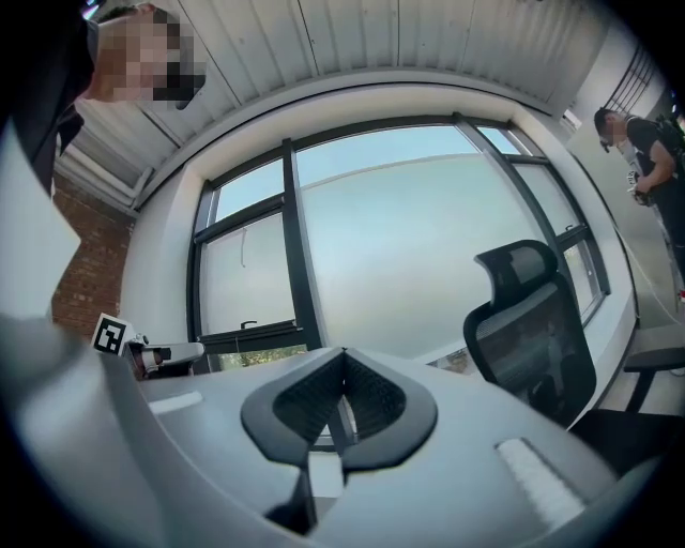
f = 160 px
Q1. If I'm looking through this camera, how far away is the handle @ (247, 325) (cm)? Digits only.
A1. 83.1

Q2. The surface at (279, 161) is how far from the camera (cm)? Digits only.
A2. 119.5

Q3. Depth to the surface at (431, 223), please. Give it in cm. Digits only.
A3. 83.9

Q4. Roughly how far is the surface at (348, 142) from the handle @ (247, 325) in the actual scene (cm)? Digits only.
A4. 150.9

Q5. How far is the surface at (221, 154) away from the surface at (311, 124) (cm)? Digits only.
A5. 83.1

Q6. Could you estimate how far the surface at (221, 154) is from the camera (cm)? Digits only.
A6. 101.5

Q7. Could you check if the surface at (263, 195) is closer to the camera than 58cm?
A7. nope

